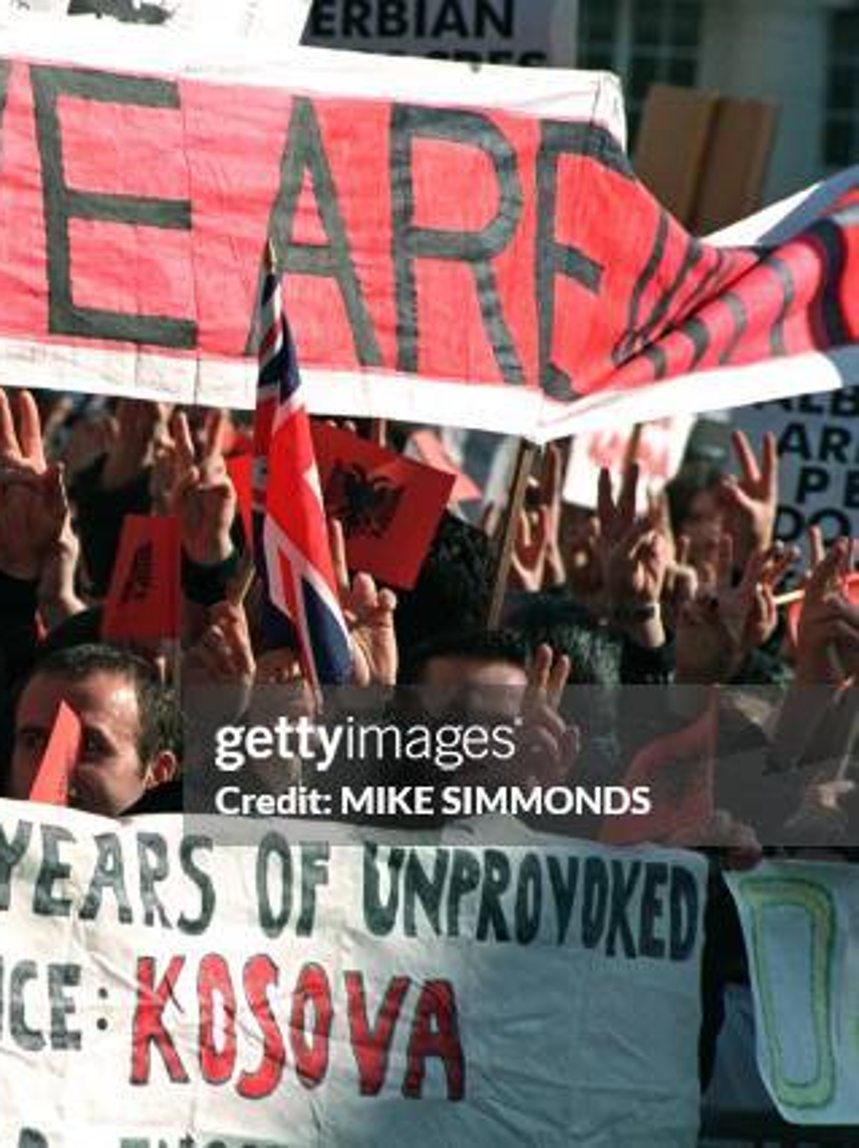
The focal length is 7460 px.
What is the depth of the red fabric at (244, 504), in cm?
1733.6
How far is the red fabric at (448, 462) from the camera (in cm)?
2109.4
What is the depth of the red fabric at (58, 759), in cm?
1241.4
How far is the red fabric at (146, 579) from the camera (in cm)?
1465.6
